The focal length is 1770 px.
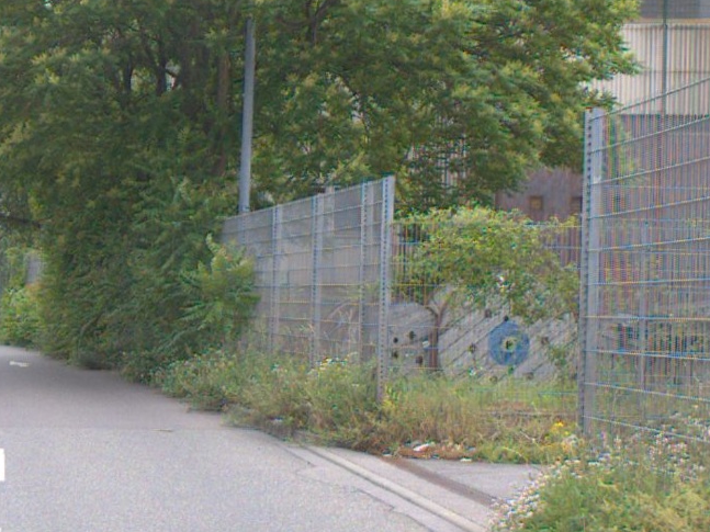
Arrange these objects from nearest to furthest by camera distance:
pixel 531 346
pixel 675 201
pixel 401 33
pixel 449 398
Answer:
pixel 675 201, pixel 449 398, pixel 531 346, pixel 401 33

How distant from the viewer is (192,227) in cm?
2806

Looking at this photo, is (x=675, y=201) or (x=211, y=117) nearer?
(x=675, y=201)

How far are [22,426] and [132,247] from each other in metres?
11.1

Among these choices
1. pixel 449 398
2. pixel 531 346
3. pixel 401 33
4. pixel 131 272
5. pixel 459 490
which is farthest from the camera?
pixel 131 272

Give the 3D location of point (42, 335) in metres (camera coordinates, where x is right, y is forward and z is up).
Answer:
(-8.23, 46.16, -1.74)

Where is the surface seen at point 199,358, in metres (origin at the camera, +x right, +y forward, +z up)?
(-2.39, 27.24, -1.35)

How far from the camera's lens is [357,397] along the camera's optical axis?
18366 millimetres

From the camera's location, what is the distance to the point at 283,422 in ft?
62.0

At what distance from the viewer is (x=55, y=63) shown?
2809 cm

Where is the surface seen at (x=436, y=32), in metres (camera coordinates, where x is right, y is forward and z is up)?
(1.16, 26.25, 3.25)

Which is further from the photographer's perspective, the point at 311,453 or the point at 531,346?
the point at 531,346

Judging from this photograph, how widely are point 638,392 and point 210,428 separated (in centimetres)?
1145

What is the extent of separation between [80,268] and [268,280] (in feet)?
50.0

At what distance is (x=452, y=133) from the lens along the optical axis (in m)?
32.2

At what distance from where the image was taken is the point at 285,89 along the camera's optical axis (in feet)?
92.4

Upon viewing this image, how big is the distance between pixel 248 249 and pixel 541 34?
281 inches

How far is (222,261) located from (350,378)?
6.79 meters

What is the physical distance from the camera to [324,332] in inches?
834

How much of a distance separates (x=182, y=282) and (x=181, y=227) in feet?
2.90

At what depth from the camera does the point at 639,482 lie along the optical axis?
32.7 feet

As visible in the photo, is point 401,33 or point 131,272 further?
point 131,272

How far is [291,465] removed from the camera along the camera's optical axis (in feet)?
55.2
